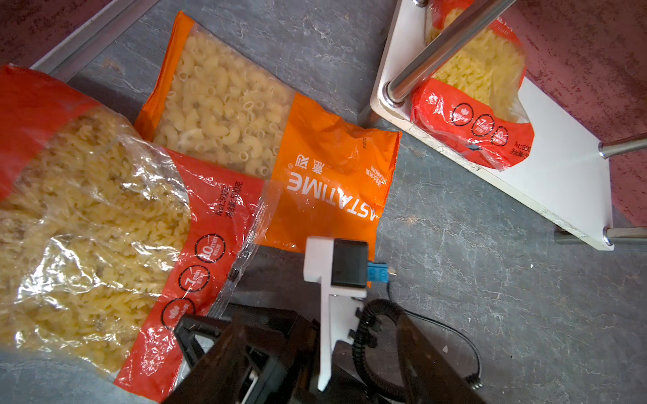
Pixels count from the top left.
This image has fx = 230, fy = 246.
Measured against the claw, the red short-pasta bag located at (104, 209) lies left.
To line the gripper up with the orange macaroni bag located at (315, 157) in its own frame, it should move 0.2 cm to the left and 2.5 cm up.
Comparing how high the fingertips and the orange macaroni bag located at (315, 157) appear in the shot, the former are lower.
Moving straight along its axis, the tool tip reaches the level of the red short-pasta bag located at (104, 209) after 8.1 cm.
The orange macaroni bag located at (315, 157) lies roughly 15.2 cm from the fingertips.
